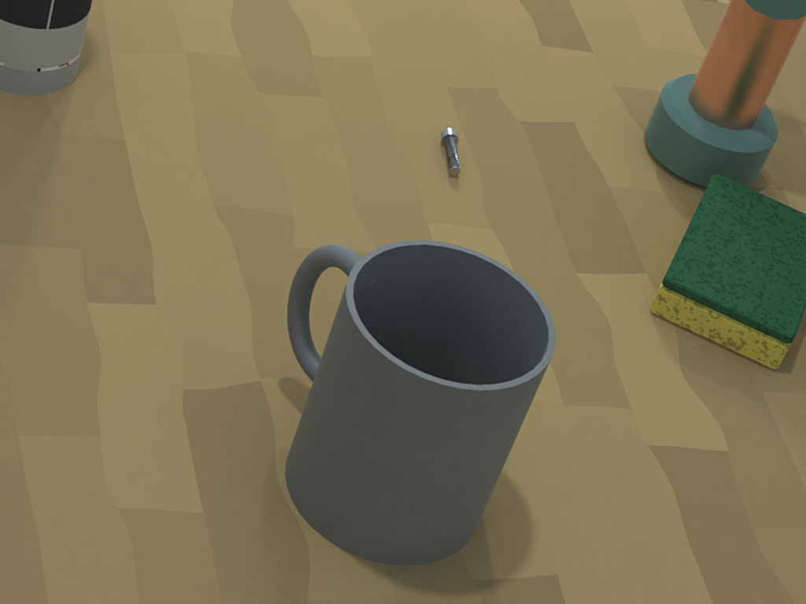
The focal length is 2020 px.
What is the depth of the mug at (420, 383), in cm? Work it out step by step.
Actual size ≈ 13.8 cm
Edge pixels: (418, 564), (422, 240)
Size in pixels = √((422 − 418)² + (564 − 240)²) = 324 px
Depth = focal length × actual size / size in pixels = 2020 × 13.8 / 324 = 86.0 cm
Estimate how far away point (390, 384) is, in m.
0.798
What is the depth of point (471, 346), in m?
0.883
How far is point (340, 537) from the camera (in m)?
0.854
